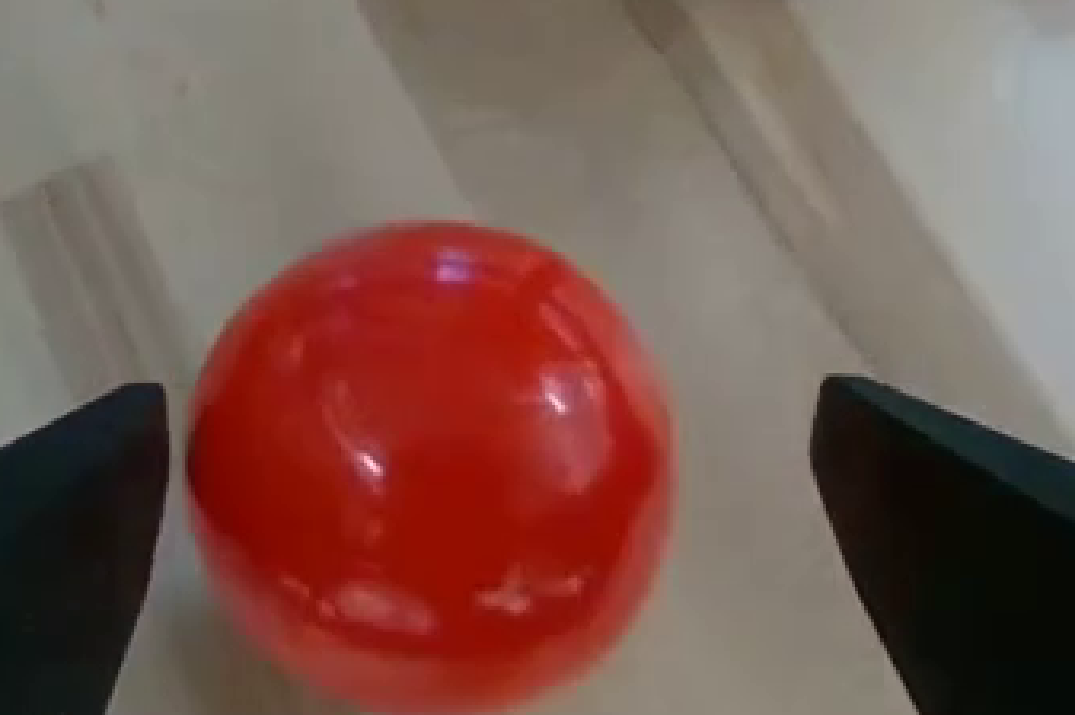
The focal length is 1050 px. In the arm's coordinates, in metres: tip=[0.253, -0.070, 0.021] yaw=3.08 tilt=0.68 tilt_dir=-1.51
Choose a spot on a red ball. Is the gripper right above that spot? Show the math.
Red ball: pixel (432, 467)
Going straight down, the gripper lands at: (516, 436)
Offset right in the image ~ -0.008 m
Offset up in the image ~ -0.004 m
Image right, in the arm's axes = (cos(yaw), sin(yaw)) = (cos(3.08), sin(3.08)) = (-0.998, 0.062)
Image up, in the arm's axes = (-sin(yaw), cos(yaw)) = (-0.062, -0.998)
Move = offset right * image right + offset up * image up = -0.008 * (-0.998, 0.062) + (-0.004) * (-0.062, -0.998) = (0.008, 0.003) m
Goal = tip + move = (0.253, -0.070) + (0.008, 0.003) = (0.261, -0.067) m
Distance to move = sqrt(0.008**2 + 0.003**2) = 0.009 m
Lined up (within 0.02 m)? 0.009 < 0.02, so yes
